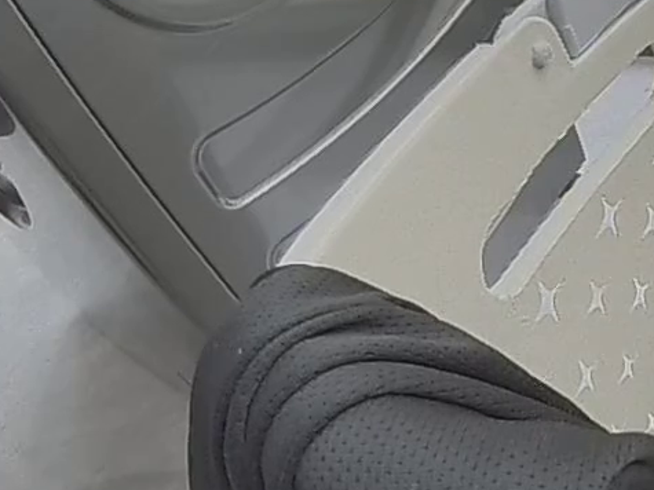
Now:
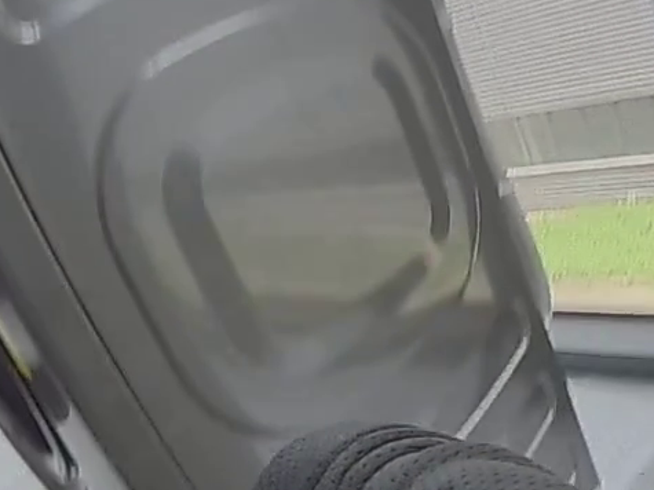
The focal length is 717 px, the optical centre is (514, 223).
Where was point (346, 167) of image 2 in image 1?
out of view
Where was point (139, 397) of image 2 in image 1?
out of view
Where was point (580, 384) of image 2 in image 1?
hidden
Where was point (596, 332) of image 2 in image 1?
hidden
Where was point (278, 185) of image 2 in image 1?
out of view
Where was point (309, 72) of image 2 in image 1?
out of view
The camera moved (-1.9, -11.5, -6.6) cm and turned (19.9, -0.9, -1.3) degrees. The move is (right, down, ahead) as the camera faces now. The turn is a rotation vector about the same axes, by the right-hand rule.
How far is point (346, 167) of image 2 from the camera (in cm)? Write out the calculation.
Same point in image 1: out of view, so can't triangulate
Estimated depth: about 48.9 cm
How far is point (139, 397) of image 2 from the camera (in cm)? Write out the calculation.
Same point in image 1: out of view, so can't triangulate
Estimated depth: about 36.6 cm
